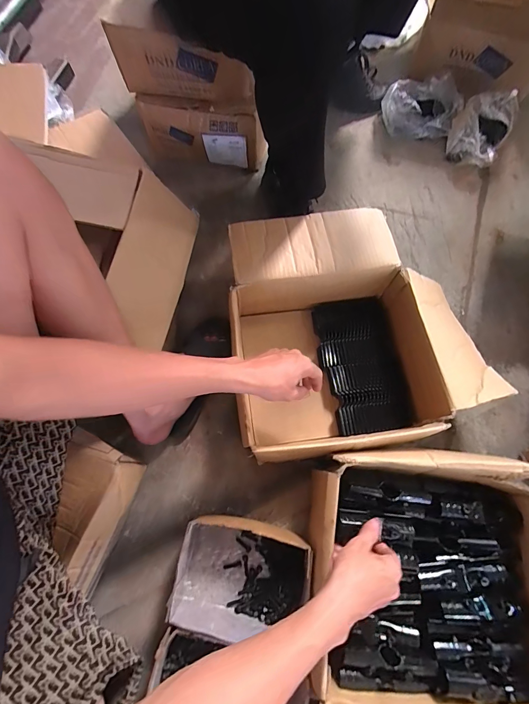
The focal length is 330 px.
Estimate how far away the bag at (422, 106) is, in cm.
84.6
